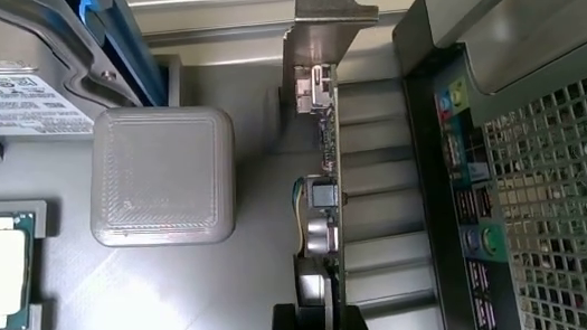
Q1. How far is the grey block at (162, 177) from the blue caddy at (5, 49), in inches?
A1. 2.5 inches

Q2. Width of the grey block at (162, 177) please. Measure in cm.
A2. 2.9 centimeters

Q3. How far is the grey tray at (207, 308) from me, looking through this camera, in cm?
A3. 21.7 centimeters

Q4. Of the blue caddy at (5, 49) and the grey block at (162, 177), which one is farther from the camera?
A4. the blue caddy

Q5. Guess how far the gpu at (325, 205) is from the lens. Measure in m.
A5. 0.133 meters

